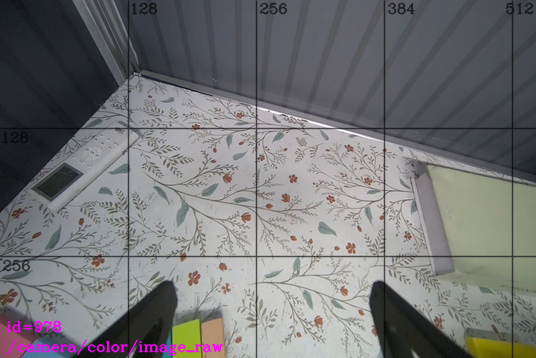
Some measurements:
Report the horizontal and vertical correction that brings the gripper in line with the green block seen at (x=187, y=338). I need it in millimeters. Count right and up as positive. [-96, -172]
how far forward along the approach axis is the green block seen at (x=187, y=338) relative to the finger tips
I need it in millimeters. 66
